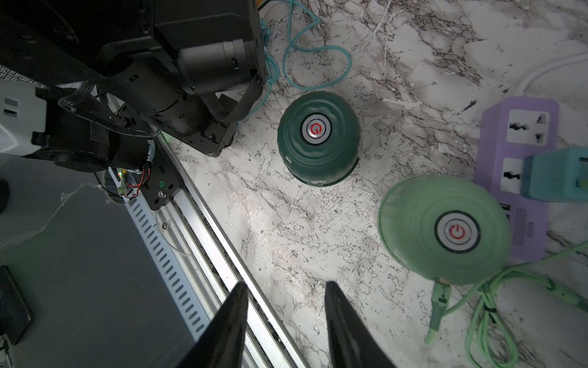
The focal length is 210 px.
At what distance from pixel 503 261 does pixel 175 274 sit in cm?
39.6

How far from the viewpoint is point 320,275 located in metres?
0.28

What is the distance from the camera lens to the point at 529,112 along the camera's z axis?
217 millimetres

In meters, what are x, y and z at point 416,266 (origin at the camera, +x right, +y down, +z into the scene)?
(0.103, 0.065, 0.162)

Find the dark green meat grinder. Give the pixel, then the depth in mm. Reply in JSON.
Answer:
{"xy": [317, 140], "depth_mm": 182}

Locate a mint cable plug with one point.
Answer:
[439, 305]

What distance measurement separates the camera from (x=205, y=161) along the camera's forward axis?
0.34m

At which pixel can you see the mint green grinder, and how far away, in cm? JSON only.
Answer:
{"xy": [445, 228], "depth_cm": 15.5}

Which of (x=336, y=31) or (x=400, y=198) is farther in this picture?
(x=336, y=31)

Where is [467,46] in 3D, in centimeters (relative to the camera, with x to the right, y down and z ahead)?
(23.5, -15.9, 26.6)

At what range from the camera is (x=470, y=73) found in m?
0.26

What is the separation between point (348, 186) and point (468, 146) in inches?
5.88

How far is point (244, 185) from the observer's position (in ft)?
1.06

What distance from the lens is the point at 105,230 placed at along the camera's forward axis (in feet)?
1.25

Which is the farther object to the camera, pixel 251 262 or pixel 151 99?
pixel 251 262

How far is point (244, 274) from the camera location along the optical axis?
0.31 metres

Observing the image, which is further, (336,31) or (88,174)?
(88,174)

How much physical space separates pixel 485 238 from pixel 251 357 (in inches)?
12.24

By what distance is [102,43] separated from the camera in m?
0.11

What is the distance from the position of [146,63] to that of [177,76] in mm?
19

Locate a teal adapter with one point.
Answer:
[552,174]

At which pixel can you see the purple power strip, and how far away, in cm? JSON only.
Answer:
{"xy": [522, 108], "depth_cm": 21.9}
